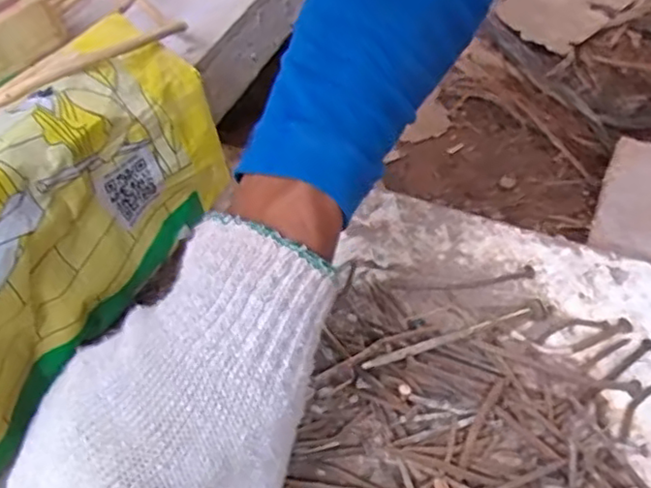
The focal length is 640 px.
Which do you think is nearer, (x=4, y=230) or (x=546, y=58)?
(x=4, y=230)

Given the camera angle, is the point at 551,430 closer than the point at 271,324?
No

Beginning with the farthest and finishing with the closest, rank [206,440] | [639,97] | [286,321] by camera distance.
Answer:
[639,97] → [286,321] → [206,440]

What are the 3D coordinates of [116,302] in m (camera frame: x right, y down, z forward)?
(-0.109, 0.031, 0.321)

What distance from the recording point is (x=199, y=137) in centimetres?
34.4

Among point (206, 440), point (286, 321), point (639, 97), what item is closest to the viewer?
point (206, 440)

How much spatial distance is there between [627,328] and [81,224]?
0.909 feet

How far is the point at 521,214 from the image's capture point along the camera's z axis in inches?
19.03

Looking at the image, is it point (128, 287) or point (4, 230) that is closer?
point (4, 230)

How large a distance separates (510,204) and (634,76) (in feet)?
0.577

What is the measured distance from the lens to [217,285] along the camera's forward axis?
0.789ft

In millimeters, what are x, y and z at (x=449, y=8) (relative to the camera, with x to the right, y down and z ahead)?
(50, -98, 286)

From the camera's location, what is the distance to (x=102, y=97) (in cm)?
30.1

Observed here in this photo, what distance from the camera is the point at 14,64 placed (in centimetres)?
42.5

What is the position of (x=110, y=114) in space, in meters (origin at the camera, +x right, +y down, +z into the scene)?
(-0.104, -0.063, 0.299)

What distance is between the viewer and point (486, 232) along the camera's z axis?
0.391 m

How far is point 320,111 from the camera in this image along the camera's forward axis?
0.848ft

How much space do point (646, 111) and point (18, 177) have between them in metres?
0.473

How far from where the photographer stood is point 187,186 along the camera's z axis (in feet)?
1.172

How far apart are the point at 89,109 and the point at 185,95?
60 mm

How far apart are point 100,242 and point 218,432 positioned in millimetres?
137

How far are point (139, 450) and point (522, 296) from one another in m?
0.233

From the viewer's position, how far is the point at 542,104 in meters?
0.551
